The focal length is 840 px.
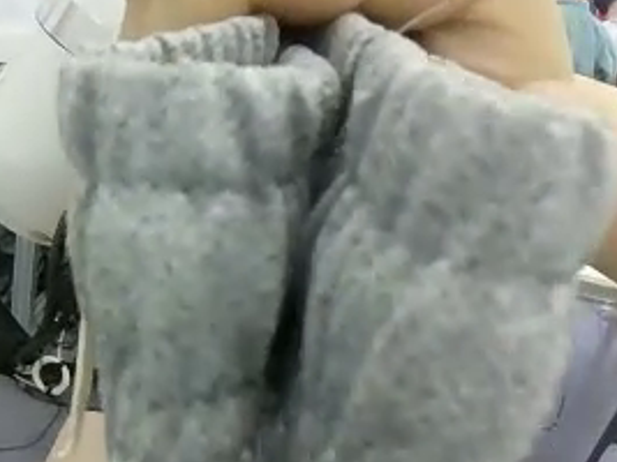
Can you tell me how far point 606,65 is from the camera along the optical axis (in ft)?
12.490

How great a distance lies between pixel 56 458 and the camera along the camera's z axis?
0.781 meters

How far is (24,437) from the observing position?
2.269 metres

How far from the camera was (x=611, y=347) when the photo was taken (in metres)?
3.657
